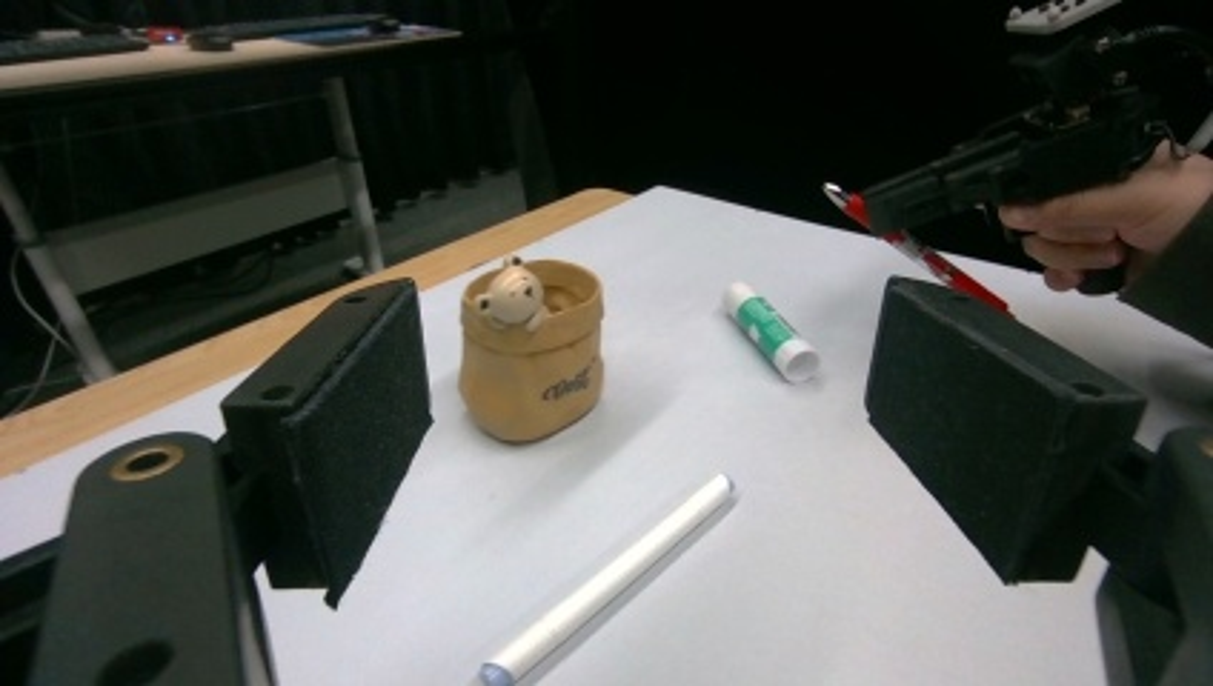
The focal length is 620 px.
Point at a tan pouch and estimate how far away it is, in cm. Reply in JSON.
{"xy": [527, 370], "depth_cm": 32.1}
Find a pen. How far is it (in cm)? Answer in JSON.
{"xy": [848, 201], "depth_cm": 37.2}
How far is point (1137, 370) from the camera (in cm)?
39.4
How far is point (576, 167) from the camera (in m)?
1.575
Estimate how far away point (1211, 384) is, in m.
0.380
